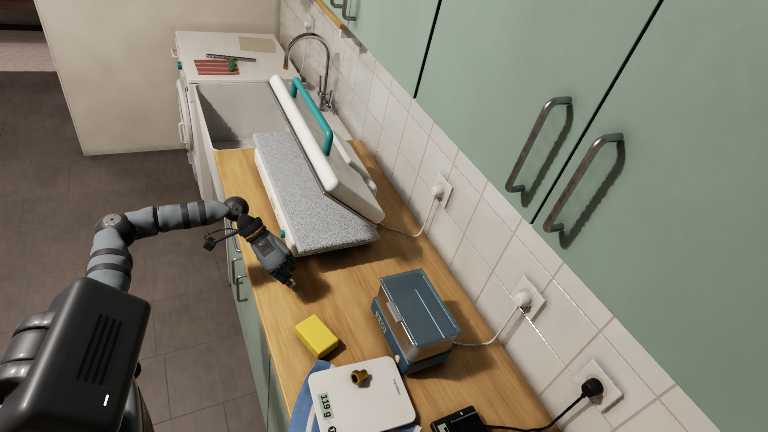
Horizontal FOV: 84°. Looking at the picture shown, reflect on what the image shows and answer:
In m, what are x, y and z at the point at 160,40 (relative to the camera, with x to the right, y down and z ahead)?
(-1.302, -1.022, 2.473)

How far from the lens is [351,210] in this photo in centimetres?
114.3

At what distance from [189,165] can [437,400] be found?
246.4cm

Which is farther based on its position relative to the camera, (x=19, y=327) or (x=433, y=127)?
(x=433, y=127)

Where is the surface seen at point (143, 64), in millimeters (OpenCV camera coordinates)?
(-1427, -899, 2521)

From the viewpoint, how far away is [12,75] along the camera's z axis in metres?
3.235

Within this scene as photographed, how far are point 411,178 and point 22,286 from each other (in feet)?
6.298

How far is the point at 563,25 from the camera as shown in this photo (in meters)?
0.518

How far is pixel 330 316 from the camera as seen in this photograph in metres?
1.146

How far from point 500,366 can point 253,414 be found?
3.787 feet

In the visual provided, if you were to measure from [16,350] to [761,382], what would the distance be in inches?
29.01

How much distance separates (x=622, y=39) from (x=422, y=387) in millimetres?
866

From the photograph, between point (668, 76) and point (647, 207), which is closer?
point (668, 76)

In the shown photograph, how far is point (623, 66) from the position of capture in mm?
463

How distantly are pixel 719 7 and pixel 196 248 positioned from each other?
242.2 cm

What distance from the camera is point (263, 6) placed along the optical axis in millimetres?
2582

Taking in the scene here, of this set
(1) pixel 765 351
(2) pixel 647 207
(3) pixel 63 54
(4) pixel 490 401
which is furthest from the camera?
(3) pixel 63 54

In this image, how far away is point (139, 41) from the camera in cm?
243.2

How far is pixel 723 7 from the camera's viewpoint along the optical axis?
37.3 cm

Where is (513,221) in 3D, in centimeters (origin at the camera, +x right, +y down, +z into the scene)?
(32.8, 1.4, 107.6)

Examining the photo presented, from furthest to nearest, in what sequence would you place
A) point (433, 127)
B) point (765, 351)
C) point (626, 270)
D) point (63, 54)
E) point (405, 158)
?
point (63, 54) → point (405, 158) → point (433, 127) → point (626, 270) → point (765, 351)

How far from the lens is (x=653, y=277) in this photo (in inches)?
18.30

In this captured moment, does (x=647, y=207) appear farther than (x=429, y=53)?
No
